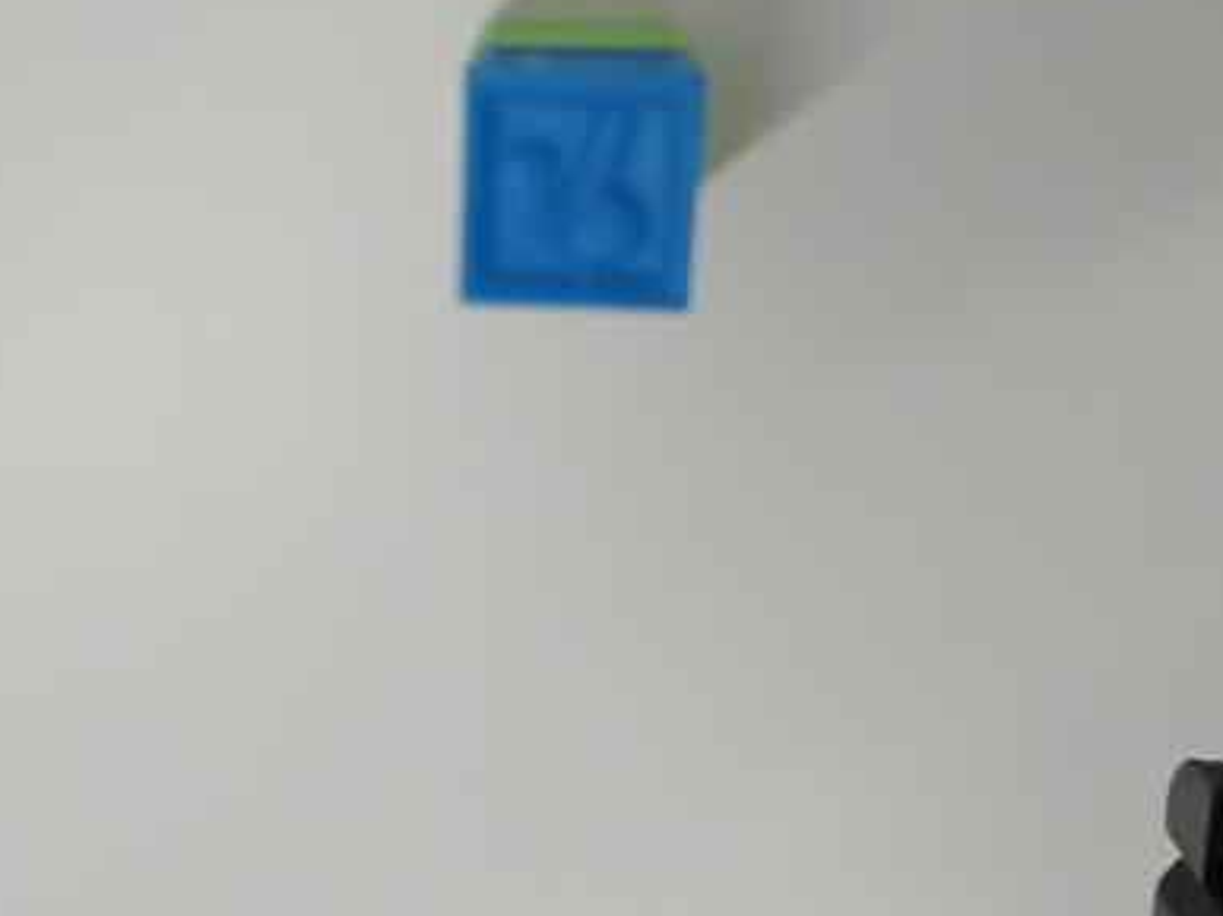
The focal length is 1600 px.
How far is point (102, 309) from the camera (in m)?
0.480
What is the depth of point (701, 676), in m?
0.511
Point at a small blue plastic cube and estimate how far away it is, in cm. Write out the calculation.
Pixel: (581, 134)
Edges: (581, 304), (587, 53)
Size in pixels = sqrt((587 - 581)**2 + (304 - 53)**2) = 251 px
Physical size ~ 5.7 cm
Depth = focal length * physical size / size in pixels = 1600 * 5.7 / 251 = 36.3 cm
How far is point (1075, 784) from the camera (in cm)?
51.9
